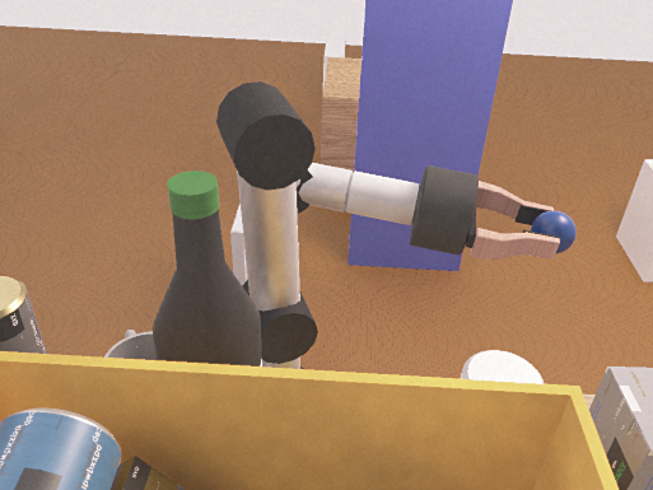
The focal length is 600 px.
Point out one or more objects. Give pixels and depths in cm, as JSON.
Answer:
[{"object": "ball", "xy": [556, 228], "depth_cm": 57.2}]

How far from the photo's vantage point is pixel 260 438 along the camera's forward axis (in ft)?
1.259

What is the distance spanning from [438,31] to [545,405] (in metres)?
1.640

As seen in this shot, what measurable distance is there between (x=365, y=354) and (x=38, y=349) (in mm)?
1445

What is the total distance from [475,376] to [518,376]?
0.036 metres

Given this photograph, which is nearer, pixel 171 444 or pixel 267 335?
pixel 171 444

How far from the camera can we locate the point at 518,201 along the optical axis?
0.612 metres

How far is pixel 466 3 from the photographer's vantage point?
1.752 meters

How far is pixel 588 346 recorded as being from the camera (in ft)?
6.591

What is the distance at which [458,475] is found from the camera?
0.396 m

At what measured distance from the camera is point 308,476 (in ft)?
1.327

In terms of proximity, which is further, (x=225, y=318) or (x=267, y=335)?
(x=267, y=335)

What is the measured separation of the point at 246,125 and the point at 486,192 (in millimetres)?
319

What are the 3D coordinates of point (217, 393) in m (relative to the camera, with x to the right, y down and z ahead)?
(-0.065, 0.089, 0.362)

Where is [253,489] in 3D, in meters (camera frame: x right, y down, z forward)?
(-0.050, 0.167, 0.416)

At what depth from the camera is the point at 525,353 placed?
1.976 meters

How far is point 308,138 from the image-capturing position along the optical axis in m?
0.408
